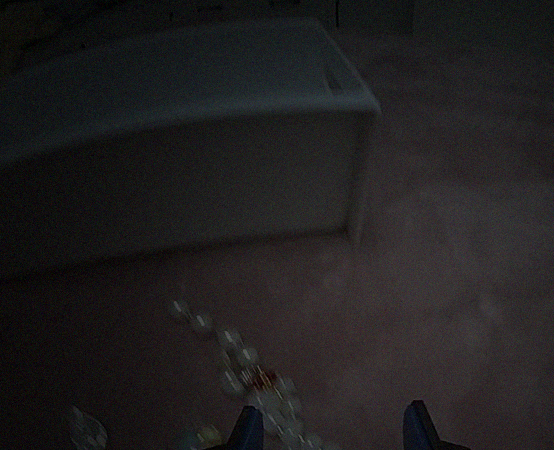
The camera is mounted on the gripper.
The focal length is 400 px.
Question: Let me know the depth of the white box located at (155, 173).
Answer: 8.0 inches.

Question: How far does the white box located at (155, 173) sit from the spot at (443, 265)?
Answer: 6.7 inches.

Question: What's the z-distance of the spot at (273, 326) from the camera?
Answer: 7.9 inches.

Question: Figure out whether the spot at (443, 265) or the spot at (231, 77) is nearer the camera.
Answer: The spot at (443, 265).

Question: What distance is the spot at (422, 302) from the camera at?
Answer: 7.8 inches.

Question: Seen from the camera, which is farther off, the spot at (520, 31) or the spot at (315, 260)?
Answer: The spot at (520, 31).

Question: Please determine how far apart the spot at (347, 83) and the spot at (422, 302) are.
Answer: 5.4 inches.

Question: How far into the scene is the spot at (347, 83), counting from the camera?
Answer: 9.0 inches.

